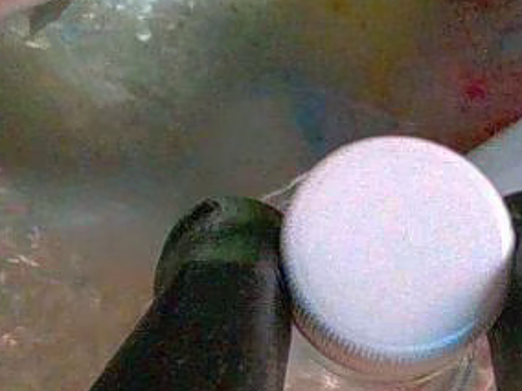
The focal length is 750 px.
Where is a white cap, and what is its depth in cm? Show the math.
Pixel: (396, 234)
Edges: (375, 375), (414, 138)
Apparent span = √((414 - 375)² + (375 - 138)²) = 240 px
Real span ≈ 3.0 cm
Distance from the camera = focal length × real span / apparent span = 750 × 3.0 / 240 = 9.4 cm
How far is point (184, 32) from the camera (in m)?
0.334
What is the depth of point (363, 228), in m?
0.089
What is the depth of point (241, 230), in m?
0.091
